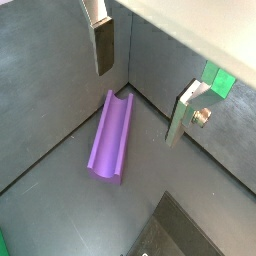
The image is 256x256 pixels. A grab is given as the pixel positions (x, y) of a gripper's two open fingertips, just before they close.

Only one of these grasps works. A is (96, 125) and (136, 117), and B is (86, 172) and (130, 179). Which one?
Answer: A

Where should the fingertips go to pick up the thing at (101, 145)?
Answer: [[94, 132], [133, 143]]

